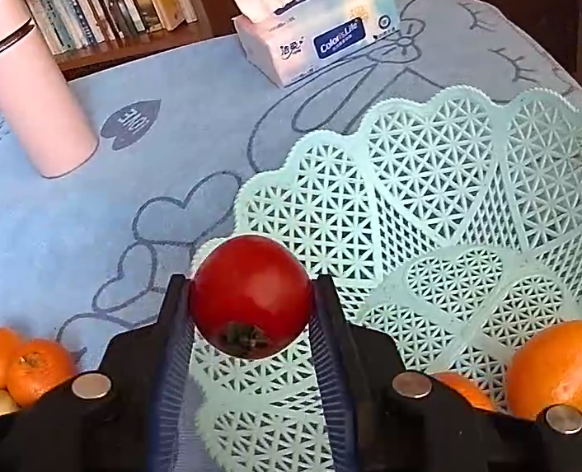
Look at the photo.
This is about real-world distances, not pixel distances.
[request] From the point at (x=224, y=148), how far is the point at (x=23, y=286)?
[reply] 7.0 inches.
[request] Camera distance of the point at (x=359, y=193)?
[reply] 10.1 inches.
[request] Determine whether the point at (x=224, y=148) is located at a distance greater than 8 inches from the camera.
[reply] Yes.
